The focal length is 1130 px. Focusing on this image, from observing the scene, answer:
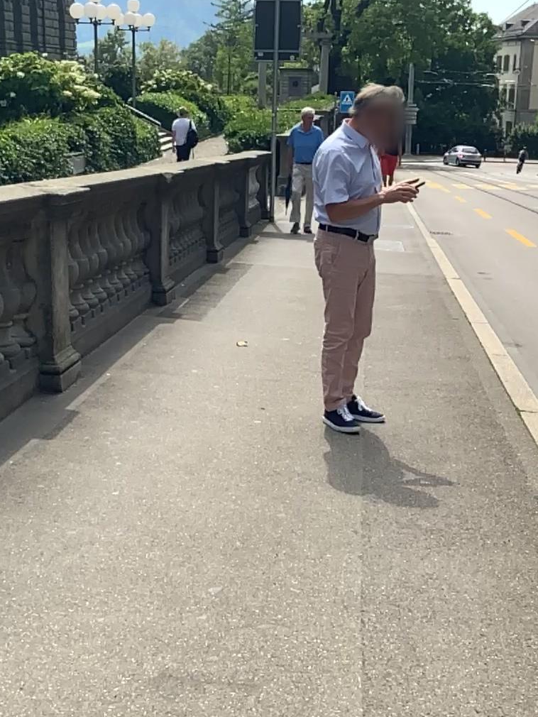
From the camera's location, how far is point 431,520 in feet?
14.1

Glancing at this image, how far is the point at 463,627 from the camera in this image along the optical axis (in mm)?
3404

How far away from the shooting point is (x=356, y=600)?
3559 mm

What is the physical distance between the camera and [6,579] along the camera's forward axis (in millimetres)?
3509

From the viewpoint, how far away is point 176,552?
3.84 metres

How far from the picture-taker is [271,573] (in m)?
3.72
